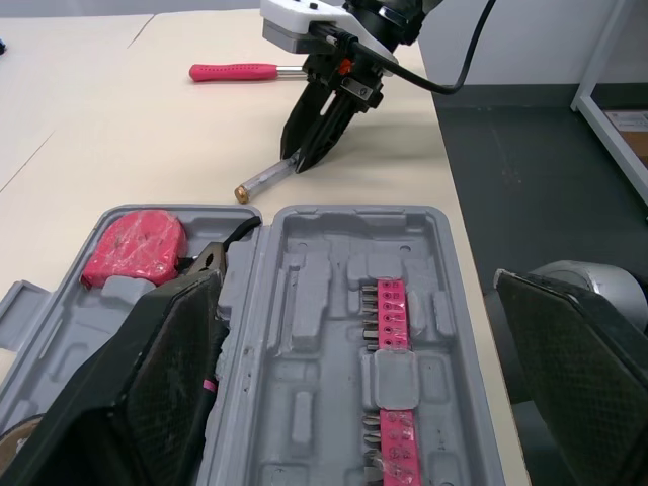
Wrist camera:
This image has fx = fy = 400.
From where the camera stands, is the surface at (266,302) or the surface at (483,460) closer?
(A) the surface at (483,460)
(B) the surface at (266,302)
(A) the surface at (483,460)

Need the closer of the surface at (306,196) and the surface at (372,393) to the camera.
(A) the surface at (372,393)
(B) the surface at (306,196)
(A) the surface at (372,393)

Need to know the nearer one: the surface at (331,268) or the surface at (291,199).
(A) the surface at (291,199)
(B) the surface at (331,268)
(B) the surface at (331,268)

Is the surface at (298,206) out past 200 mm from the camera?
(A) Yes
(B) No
(A) Yes

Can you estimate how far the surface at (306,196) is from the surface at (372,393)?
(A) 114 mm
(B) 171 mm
(B) 171 mm

